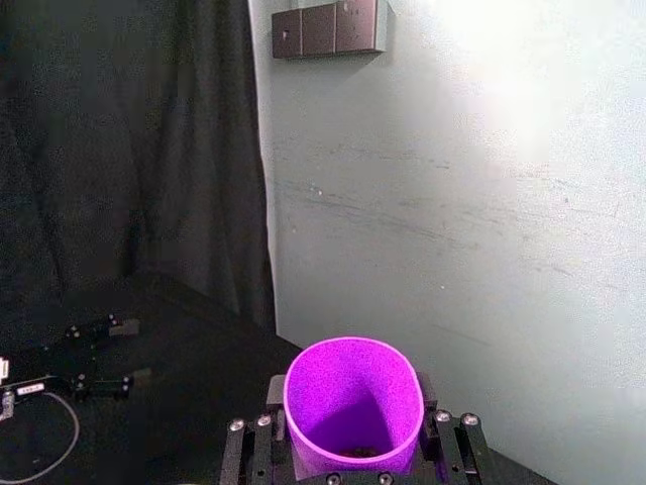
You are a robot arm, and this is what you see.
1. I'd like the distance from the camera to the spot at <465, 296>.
About 75.2cm.
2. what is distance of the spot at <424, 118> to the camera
About 71.8cm.
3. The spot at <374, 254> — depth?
About 86.4cm.
